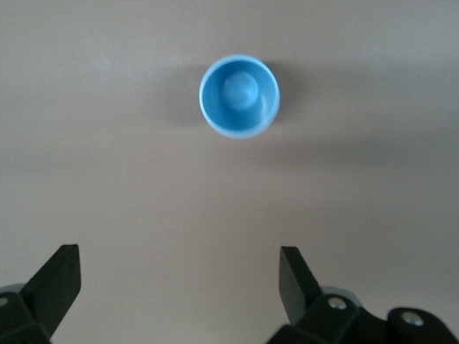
<question>How far sideways must you move the gripper to be aligned with the blue cup at (239, 92), in m? Count right as positive.</question>
<answer>+0.058</answer>
<question>I want to know how far the blue cup at (239, 92) is from the camera. I need it in m.</question>
<answer>0.420</answer>
